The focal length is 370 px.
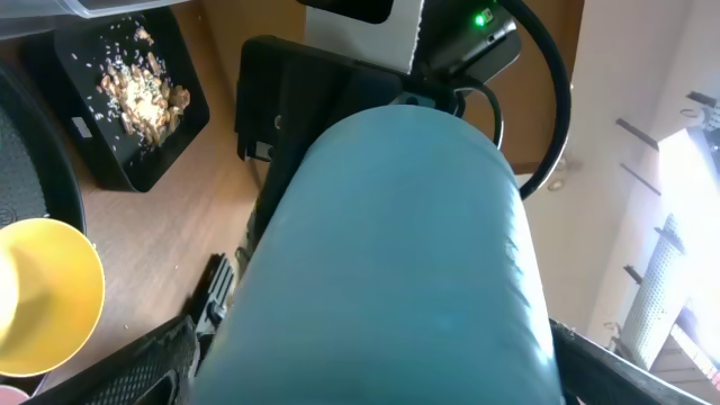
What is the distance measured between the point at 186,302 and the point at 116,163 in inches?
10.31

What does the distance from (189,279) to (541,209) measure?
3194 millimetres

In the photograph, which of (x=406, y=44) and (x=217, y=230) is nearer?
(x=406, y=44)

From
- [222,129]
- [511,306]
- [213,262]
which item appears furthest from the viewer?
[222,129]

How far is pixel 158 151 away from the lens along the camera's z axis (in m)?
0.531

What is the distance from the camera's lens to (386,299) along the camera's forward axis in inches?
2.55

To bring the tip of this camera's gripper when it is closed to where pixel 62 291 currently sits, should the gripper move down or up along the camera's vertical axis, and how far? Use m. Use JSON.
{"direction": "down", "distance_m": 0.048}

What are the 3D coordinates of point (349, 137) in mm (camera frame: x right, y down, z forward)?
(-3, -19, 103)

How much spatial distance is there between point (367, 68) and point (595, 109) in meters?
3.284

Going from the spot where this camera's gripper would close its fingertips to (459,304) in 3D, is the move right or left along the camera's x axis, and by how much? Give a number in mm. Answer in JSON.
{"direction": "right", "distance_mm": 19}

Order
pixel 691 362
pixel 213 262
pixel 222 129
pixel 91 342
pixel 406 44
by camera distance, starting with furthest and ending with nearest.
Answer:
pixel 691 362, pixel 222 129, pixel 213 262, pixel 91 342, pixel 406 44

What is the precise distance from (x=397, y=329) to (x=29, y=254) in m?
0.389

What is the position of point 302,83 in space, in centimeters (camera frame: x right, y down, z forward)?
(-2.2, -4.4, 13.4)

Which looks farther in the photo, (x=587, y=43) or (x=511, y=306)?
(x=587, y=43)

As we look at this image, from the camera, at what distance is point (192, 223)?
612mm

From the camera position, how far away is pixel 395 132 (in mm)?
101

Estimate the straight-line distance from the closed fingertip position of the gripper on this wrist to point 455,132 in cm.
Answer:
6.1

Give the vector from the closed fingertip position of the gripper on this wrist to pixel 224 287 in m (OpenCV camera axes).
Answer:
(-0.241, 0.115, 0.552)

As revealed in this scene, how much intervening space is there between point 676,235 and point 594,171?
2.387 feet

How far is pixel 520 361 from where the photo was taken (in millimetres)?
62

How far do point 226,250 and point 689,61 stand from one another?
10.857 ft

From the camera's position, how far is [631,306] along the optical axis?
3.256m

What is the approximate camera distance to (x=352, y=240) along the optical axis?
0.075 m

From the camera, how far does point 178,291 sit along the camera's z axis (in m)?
0.551

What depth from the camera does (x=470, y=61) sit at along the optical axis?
21.9cm

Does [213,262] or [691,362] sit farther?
[691,362]

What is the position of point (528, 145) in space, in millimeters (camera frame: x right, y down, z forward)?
(447, -154, 971)
